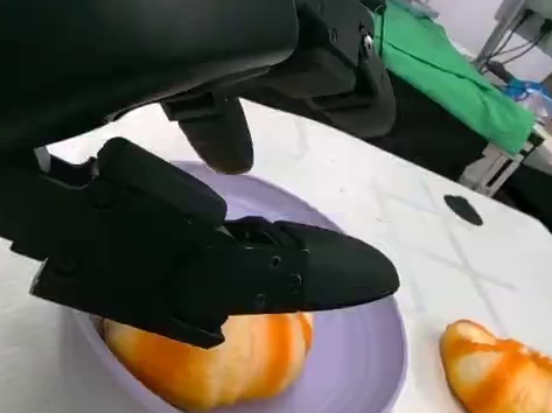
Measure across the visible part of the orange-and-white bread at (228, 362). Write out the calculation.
True size ≈ 7.8 cm
Edges: (126, 366), (305, 359)
Size in the image = √((305 − 126)² + (366 − 359)²) = 179 px
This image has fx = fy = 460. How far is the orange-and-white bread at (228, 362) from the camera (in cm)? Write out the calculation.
Depth = focal length × true size / size in the image = 460 × 7.8 / 179 = 20.0 cm
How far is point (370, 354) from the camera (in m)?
0.273
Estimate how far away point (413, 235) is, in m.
0.459
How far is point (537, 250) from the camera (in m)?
0.600
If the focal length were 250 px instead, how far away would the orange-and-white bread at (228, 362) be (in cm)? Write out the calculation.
Depth = focal length × true size / size in the image = 250 × 7.8 / 179 = 10.9 cm
